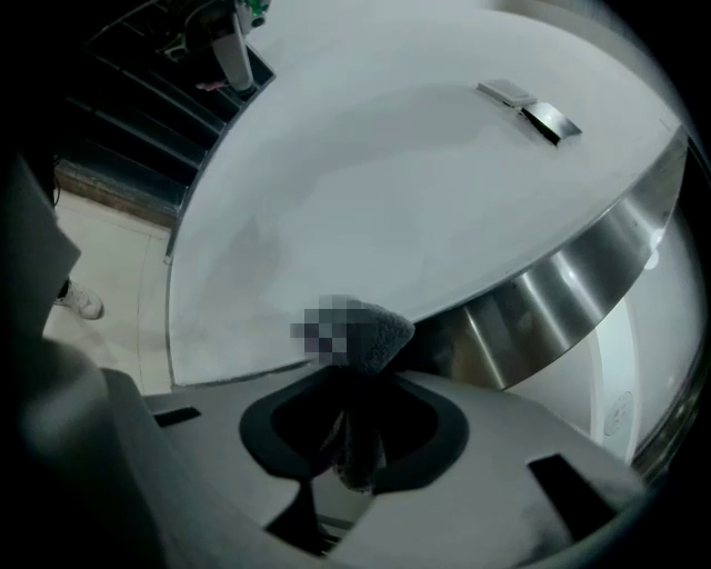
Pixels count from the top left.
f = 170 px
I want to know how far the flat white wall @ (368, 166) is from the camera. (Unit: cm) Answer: Its depth is about 21.7 cm.
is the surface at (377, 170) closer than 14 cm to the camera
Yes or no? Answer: no
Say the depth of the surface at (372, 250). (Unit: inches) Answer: Maybe 7.5 in.
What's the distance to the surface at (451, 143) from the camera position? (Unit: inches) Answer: Its depth is about 6.9 in.
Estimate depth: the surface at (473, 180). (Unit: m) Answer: The surface at (473, 180) sits about 0.157 m away.
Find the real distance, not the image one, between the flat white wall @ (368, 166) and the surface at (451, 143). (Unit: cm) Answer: I'd say 12.4 cm.
